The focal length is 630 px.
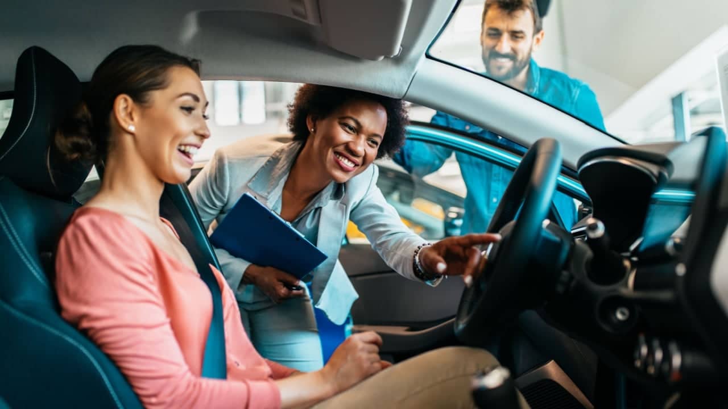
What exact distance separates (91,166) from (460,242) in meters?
0.70

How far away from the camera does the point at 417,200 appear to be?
299 cm

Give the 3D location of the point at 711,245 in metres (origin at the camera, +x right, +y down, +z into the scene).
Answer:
(0.36, 0.04, 0.65)

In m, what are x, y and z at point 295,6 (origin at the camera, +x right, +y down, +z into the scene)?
(-0.14, -0.39, 1.25)

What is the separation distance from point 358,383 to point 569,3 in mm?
3143

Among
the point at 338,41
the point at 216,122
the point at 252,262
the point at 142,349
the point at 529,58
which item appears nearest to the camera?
the point at 142,349

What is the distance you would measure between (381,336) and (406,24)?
1183 millimetres

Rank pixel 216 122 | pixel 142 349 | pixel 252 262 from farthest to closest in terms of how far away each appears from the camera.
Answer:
pixel 216 122, pixel 252 262, pixel 142 349

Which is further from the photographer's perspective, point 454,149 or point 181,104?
point 454,149

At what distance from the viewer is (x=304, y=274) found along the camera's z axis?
1578 millimetres

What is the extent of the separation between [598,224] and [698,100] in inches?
97.4

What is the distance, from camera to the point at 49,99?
103 centimetres

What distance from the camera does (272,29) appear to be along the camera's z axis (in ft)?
4.47

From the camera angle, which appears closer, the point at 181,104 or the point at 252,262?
the point at 181,104

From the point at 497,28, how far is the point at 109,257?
151 centimetres

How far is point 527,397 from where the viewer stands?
1378mm

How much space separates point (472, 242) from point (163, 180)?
55 cm

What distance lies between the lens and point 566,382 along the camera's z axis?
1.35 m

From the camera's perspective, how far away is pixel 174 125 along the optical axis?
3.33 ft

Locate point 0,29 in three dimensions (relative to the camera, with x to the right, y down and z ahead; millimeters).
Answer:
(-710, -343, 1225)

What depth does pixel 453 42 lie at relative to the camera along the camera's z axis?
1.49 metres

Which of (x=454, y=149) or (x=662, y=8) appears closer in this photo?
(x=454, y=149)

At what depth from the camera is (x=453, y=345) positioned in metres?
1.90
